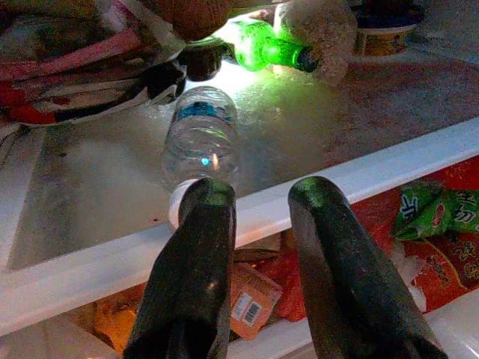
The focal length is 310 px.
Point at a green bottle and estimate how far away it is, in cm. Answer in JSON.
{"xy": [258, 48], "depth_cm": 42.1}
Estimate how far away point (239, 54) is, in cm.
42.6
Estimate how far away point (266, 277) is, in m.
0.34
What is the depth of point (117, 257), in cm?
18.3
